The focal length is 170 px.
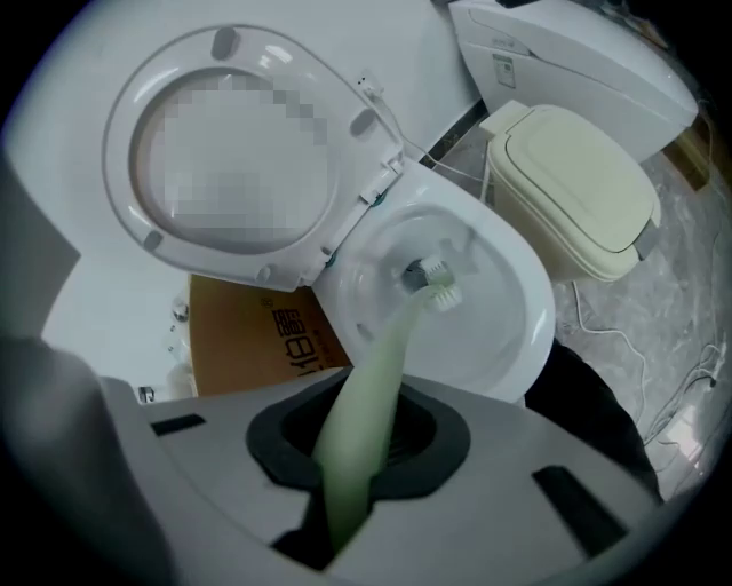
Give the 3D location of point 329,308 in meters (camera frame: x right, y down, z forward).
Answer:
(-0.080, 0.045, 0.380)

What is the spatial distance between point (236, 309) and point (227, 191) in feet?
0.868

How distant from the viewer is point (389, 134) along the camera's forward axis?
0.679 ft

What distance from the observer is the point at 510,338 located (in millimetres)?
213

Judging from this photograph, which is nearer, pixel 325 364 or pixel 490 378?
pixel 490 378

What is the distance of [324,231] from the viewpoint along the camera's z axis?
1.014ft

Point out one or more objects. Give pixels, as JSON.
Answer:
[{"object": "toilet brush", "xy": [389, 356]}, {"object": "toilet bowl", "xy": [538, 303]}]

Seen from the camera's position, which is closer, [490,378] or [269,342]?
[490,378]

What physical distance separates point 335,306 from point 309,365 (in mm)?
158

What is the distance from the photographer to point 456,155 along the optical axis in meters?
0.565

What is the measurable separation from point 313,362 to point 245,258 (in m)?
0.278

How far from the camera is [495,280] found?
258 millimetres

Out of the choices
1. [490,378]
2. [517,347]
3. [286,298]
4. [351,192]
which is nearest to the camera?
[517,347]

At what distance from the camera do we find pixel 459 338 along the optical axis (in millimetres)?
329

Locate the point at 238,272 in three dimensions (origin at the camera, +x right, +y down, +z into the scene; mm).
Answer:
(-227, -27, 267)

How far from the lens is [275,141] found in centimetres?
16.6

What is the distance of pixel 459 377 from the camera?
27.1cm

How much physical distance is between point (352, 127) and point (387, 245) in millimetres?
242
